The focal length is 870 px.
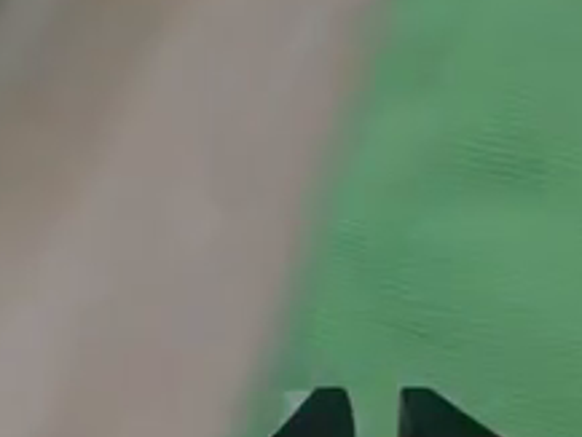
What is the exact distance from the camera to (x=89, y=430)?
21.0 cm

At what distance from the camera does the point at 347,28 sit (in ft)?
0.782

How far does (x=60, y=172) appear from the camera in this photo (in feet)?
0.805

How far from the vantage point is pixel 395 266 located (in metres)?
0.206

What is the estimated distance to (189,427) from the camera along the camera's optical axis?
20.3 cm

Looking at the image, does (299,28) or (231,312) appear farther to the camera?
(299,28)

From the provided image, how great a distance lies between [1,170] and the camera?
0.251 meters

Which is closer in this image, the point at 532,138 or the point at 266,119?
the point at 532,138

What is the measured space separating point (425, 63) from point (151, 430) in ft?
0.378

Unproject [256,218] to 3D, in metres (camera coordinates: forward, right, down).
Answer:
(0.222, -0.009, 0.000)

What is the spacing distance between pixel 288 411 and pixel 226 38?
109 mm

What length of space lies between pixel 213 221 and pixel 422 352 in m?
0.065

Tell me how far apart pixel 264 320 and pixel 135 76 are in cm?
8.6

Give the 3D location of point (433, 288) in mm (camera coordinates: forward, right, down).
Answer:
(201, 33, 16)

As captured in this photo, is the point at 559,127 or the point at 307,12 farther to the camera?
the point at 307,12

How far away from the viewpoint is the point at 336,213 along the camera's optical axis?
216 millimetres

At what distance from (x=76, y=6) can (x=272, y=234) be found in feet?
0.344

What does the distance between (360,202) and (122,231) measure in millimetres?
64

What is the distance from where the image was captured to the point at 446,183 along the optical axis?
0.693 feet

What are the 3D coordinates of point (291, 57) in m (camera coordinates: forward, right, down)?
(0.239, 0.000, -0.043)

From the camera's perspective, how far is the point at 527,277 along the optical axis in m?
0.196
